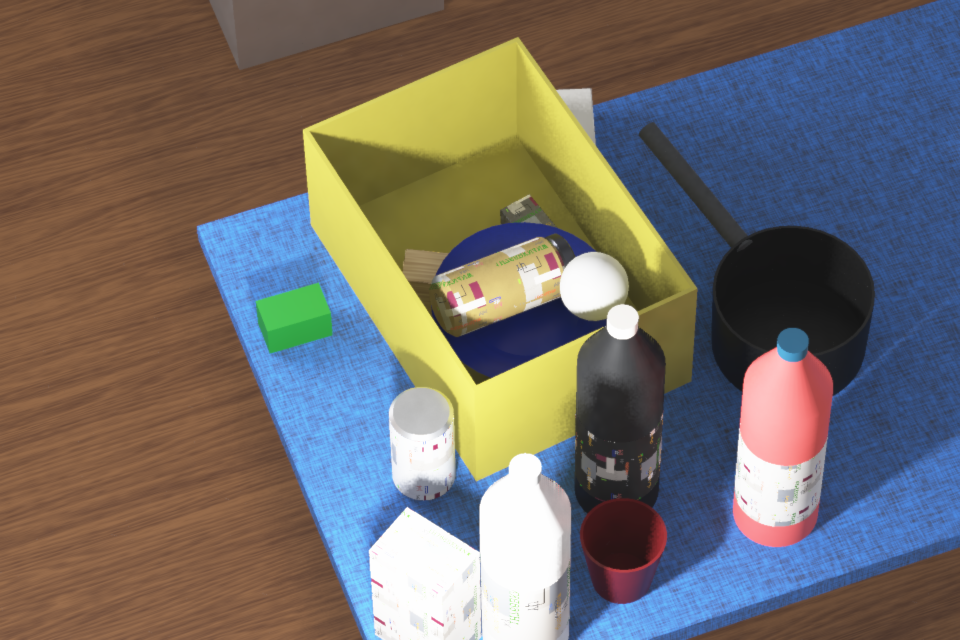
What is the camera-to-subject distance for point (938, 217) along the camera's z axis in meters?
3.993

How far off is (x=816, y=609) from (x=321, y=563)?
65.4 centimetres

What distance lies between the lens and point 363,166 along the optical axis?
3954 mm

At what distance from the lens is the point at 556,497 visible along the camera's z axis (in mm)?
3486

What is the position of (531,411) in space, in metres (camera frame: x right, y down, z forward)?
(0.053, 0.094, 3.752)

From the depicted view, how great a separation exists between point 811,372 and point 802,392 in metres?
0.021

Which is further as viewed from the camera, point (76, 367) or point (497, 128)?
point (76, 367)

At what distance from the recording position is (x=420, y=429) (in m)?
3.696

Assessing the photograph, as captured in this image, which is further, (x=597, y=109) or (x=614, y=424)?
(x=597, y=109)

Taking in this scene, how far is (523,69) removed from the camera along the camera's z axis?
3.939 metres

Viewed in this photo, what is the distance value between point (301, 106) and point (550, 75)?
36.4cm

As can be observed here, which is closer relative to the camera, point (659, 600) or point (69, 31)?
point (659, 600)

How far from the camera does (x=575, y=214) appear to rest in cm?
398.2

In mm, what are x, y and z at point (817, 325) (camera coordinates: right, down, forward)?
(362, 6, 3907)

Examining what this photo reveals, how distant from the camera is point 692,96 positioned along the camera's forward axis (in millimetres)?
4093

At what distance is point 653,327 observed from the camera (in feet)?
12.297

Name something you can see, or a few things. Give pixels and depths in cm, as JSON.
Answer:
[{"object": "bottle", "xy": [619, 413], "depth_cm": 360.2}]

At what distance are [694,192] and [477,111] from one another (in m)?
0.268
